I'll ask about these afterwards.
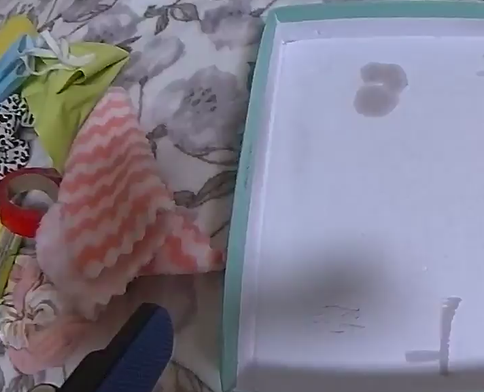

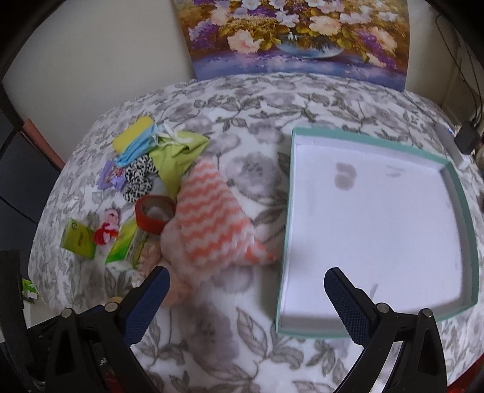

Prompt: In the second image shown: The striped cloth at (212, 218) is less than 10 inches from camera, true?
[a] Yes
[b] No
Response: a

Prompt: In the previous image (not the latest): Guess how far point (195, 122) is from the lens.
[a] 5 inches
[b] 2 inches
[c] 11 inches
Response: c

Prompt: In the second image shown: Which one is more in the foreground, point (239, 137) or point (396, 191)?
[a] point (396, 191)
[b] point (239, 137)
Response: a

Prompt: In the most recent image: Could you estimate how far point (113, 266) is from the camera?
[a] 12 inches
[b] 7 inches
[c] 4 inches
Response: b

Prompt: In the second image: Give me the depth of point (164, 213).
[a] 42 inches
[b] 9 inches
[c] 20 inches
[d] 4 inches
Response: b

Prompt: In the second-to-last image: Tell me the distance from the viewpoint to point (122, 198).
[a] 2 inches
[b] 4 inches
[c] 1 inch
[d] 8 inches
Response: d

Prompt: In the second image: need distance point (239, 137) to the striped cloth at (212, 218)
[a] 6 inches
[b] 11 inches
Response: a

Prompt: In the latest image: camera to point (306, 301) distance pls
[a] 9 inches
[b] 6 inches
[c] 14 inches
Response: b

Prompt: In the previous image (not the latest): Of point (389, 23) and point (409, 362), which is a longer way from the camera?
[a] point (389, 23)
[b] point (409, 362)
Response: a

